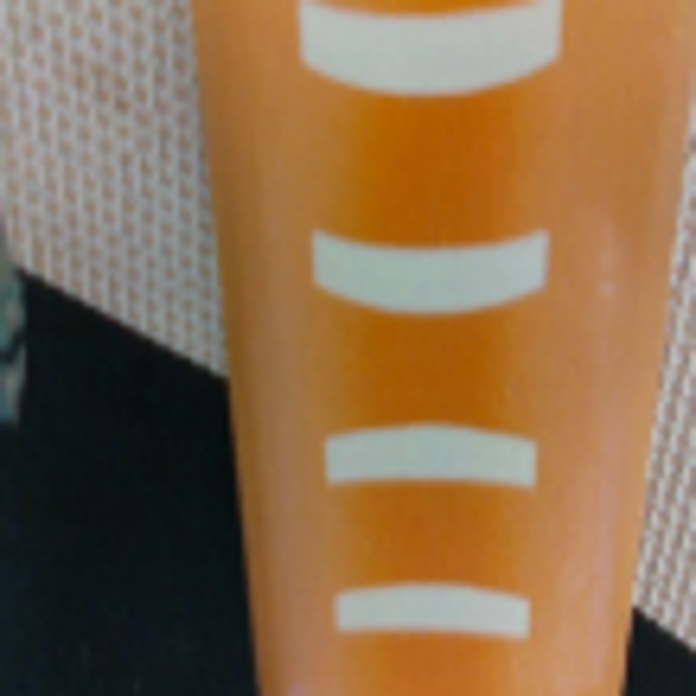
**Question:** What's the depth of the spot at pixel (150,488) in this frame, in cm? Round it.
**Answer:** 11 centimeters

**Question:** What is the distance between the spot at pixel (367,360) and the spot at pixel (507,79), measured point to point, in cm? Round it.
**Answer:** 2 centimeters

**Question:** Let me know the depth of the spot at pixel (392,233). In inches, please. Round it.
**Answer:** 3 inches

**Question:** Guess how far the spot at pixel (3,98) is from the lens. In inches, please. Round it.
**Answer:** 3 inches

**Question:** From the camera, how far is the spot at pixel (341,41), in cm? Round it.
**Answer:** 6 centimeters

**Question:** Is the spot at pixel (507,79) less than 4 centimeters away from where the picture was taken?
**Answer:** nope

